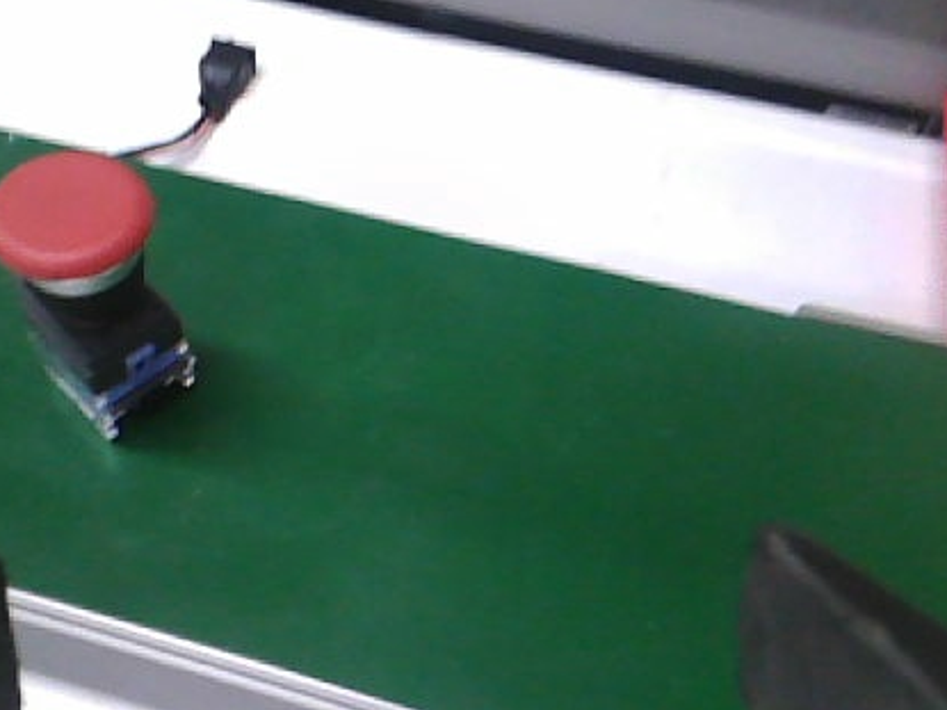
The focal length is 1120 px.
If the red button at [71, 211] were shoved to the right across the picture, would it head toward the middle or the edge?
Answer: the middle
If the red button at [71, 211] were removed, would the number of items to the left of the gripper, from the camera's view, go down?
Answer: yes
